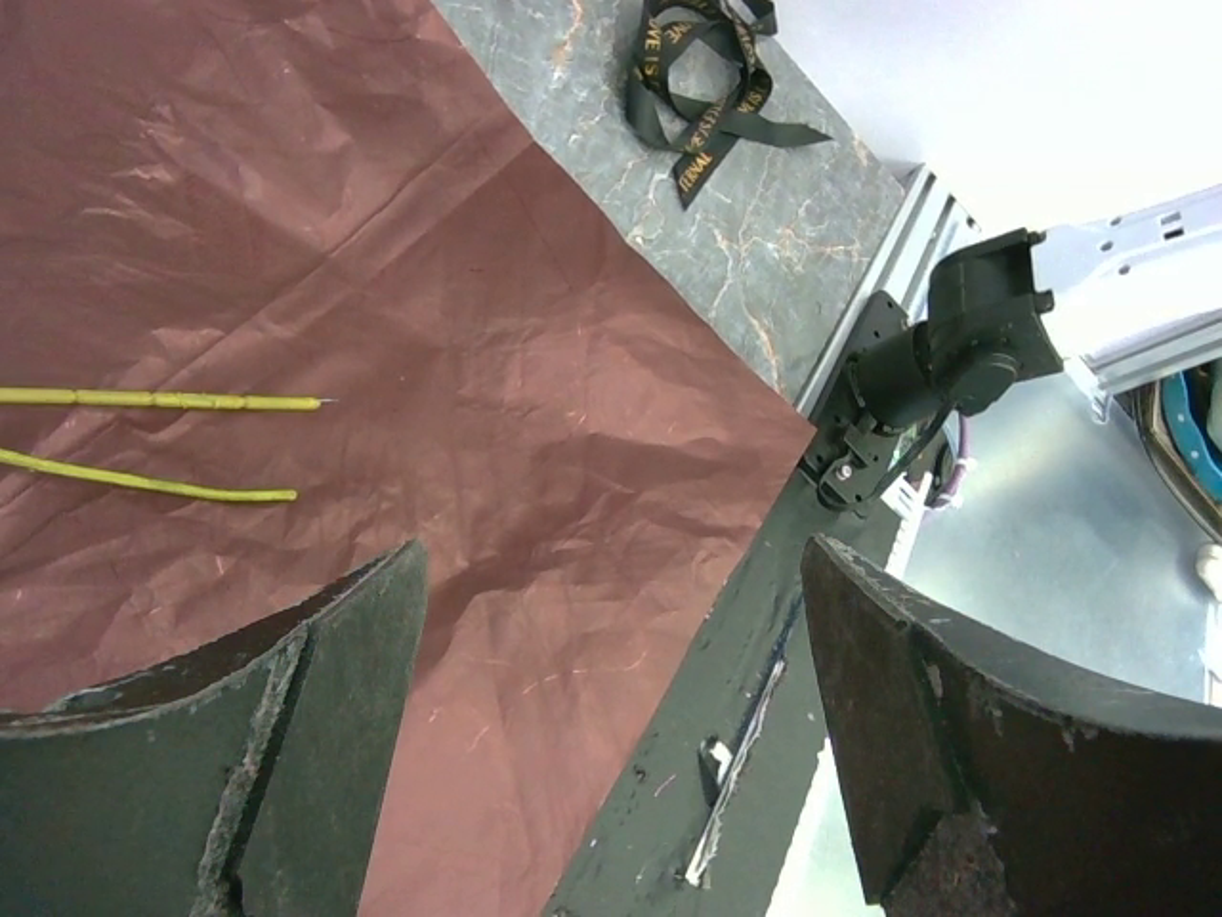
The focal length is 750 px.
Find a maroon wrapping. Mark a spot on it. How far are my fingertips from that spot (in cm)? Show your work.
Where the fingertips would meet: at (613, 555), depth ≈ 14.9 cm
Maroon wrapping: at (270, 199), depth ≈ 35.6 cm
Ahead = object depth - fingertip depth = 35.6 - 14.9 = 20.7 cm
Right of the fingertips ≈ -16.8 cm
Down from the fingertips ≈ -14.5 cm
Straight-line distance = √(ahead² + right² + down²) = √(20.7² + (-16.8)² + (-14.5)²) = 30.3 cm
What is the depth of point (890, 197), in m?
0.67
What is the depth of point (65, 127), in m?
0.32
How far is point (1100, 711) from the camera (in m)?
0.07
